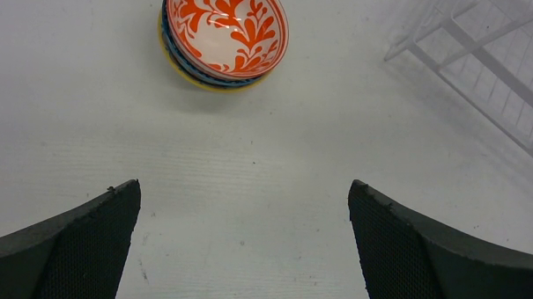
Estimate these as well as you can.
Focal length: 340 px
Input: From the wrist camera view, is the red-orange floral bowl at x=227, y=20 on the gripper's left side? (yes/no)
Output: yes
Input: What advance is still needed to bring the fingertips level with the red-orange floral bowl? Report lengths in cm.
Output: about 25.0 cm
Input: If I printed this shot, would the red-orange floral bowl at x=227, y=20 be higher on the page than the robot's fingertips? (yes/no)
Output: yes
